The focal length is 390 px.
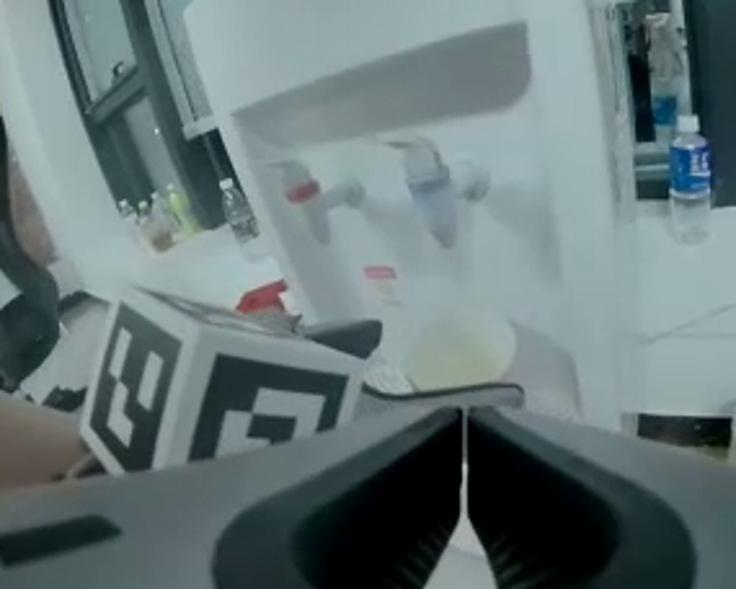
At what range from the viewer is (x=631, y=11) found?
22.15 inches

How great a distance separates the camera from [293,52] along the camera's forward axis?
211 mm

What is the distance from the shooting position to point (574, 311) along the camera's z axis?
0.692 feet

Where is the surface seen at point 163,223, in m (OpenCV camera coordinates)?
(-0.827, -0.258, 1.529)

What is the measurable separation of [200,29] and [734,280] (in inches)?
27.46

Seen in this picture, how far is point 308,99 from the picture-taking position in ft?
0.803

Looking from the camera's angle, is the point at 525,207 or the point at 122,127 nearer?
the point at 525,207

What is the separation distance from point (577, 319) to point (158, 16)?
1.634 metres

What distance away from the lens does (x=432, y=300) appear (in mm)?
320

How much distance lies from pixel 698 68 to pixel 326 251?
0.726 m

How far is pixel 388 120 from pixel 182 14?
137.4cm

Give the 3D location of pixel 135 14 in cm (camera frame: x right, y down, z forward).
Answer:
(-89.1, -93.8, 113.0)

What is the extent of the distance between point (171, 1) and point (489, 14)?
59.18 inches

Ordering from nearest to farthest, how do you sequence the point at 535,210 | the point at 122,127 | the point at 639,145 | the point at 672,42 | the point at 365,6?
the point at 365,6 < the point at 535,210 < the point at 672,42 < the point at 639,145 < the point at 122,127

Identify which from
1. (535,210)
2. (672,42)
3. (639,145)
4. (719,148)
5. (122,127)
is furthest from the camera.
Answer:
(122,127)

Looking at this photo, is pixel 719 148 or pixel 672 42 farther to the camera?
pixel 672 42

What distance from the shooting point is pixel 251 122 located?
0.940 ft

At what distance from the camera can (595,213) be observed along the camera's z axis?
17.0 centimetres

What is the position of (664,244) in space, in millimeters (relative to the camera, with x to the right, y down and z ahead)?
(490, -68, 529)

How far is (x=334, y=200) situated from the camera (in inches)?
11.89

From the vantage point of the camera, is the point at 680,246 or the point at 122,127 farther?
the point at 122,127

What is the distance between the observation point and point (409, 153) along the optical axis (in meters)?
0.193

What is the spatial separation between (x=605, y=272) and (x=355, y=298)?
23.4cm
